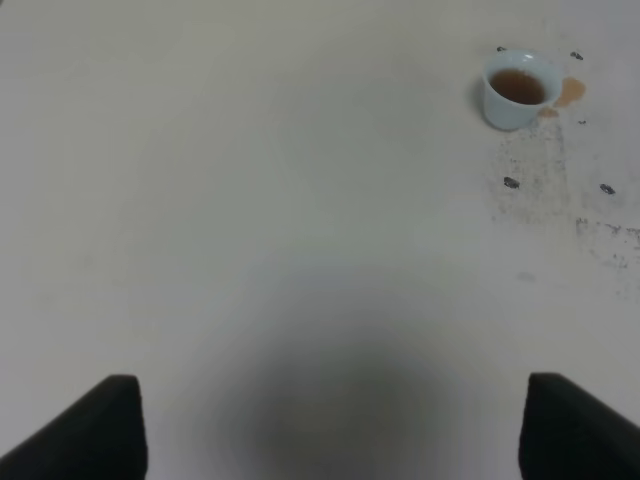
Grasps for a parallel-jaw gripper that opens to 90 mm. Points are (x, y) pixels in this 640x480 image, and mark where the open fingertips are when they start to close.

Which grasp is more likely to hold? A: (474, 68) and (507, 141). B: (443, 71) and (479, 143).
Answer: A

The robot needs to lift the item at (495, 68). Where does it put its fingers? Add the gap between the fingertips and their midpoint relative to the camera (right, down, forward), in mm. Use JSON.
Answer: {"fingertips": [[463, 82], [560, 122]], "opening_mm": 81, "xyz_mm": [145, -111, 478]}

